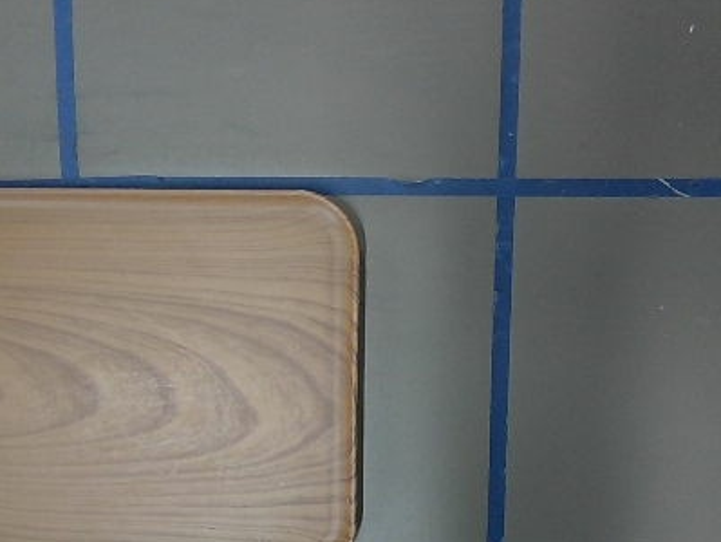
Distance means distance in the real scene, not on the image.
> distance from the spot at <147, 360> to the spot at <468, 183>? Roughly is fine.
21 cm
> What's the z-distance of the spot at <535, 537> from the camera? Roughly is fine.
48 cm
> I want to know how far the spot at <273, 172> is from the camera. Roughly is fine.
47 cm
